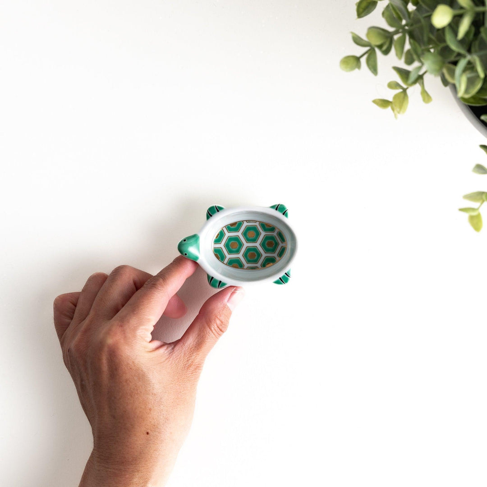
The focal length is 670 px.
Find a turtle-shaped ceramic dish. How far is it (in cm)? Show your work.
Location: (243, 245)
Edges: (177, 249), (296, 241)
Apparent size = √((296 - 177)² + (249 - 241)²) = 119 px
Physical size ≈ 7.8 cm
Distance from the camera = focal length × physical size / apparent size = 670 × 7.8 / 119 = 43.9 cm
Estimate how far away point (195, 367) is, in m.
0.424
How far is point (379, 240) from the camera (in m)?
0.457
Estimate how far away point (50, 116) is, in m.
0.468
